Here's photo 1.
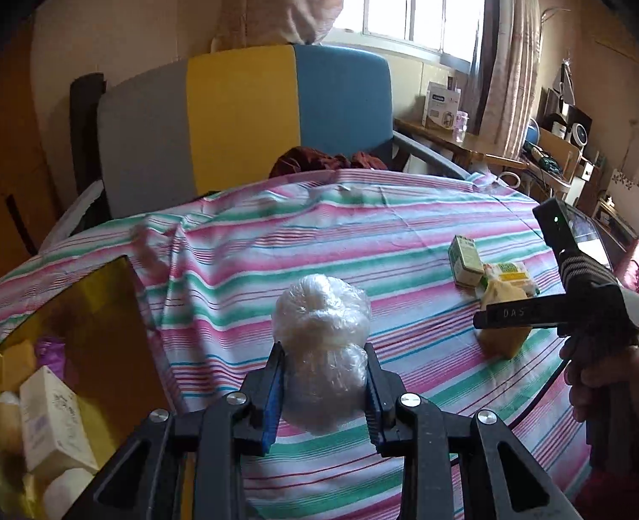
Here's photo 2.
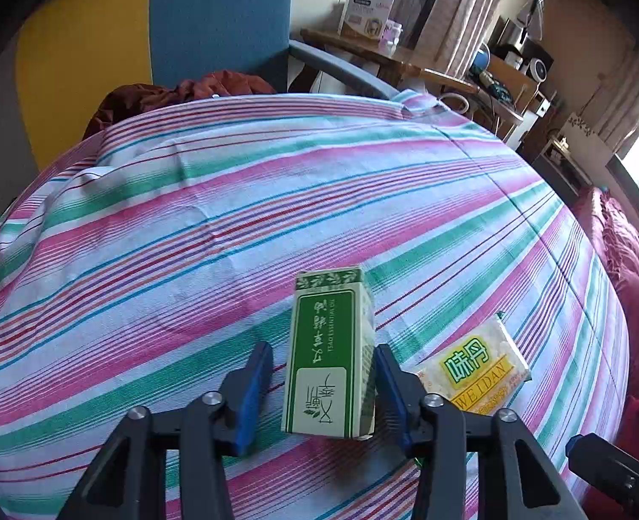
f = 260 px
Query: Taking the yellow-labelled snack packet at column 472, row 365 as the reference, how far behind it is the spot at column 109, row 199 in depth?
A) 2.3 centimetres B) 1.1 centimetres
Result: A
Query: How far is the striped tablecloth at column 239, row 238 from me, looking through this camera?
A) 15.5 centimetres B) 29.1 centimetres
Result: A
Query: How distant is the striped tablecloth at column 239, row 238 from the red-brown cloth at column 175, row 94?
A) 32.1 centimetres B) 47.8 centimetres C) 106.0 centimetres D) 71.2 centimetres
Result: A
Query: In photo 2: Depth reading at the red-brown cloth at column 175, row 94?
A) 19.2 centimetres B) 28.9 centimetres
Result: B
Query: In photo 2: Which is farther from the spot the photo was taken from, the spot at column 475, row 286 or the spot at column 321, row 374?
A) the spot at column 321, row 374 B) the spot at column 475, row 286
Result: B
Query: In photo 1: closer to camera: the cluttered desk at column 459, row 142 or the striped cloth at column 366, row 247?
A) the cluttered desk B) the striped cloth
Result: B
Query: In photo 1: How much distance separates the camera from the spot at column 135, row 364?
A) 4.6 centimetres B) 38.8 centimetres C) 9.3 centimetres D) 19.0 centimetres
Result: D
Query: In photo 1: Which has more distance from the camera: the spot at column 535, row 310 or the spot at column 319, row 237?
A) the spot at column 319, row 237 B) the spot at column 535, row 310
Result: A
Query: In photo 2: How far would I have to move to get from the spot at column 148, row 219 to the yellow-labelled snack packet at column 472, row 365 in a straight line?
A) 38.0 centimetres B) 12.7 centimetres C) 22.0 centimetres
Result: C
